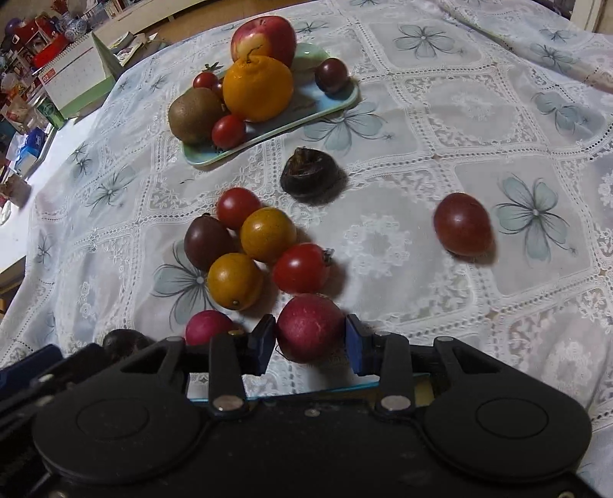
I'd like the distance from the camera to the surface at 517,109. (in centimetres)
~21.4 centimetres
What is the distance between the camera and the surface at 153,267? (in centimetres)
~20.5 centimetres
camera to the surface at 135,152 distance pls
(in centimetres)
~27.8 centimetres
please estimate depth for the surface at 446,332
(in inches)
~6.3 inches
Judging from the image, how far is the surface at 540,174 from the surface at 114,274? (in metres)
~0.390 metres
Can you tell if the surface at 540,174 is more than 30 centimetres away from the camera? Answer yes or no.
no
